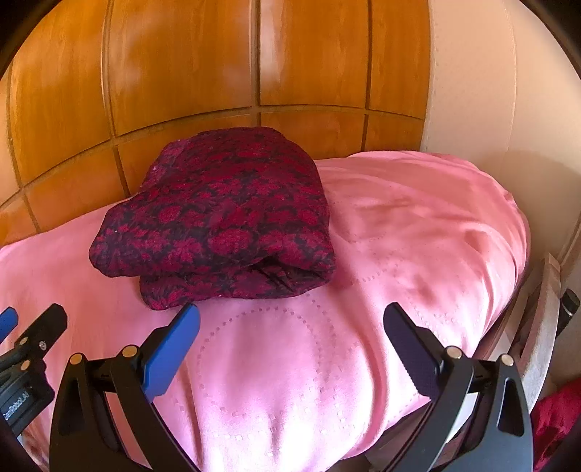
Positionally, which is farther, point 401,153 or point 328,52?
point 401,153

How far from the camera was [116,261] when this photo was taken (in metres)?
0.128

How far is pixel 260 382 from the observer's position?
0.138 meters

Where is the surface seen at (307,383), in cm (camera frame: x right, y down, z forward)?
(1.2, 10.2, 13.9)

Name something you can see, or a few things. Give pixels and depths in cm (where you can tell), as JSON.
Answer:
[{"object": "pale wall", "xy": [508, 109]}, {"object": "bedspread", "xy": [399, 236], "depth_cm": 28.3}]

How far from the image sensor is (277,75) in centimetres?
42.6

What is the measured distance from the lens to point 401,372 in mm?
141

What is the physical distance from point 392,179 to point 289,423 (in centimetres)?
47.5

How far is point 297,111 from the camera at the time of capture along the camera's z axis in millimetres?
511

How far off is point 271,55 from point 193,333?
1.848 ft

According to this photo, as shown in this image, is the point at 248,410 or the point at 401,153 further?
the point at 401,153

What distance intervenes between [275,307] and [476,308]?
0.239 meters

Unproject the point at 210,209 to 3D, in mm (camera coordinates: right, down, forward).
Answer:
(-58, -25, 154)

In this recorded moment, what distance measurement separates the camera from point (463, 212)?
333mm

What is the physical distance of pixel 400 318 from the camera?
8.8cm

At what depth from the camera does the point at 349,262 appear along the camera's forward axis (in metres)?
0.232

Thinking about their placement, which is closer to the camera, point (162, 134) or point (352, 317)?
point (352, 317)

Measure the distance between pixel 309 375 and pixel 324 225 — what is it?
0.386ft
